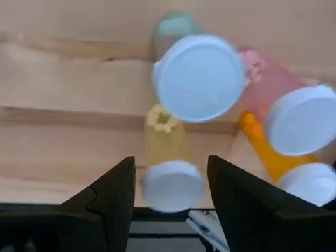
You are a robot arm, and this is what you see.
Prompt: The point at 262,198 and the yellow bottle @ 165,148: which of them is farther from the lens?
Response: the yellow bottle @ 165,148

Prompt: How far off is the point at 241,139 from whoever took this picture? Give it in mm.
Response: 171mm

Prompt: How much distance lies between the yellow bottle @ 165,148 and the point at 201,20, point to point? Give it in mm.
Response: 70mm

Prompt: Is the gap between the camera and the point at 41,16 smaller than 44mm? Reply YES or NO.
Response: NO

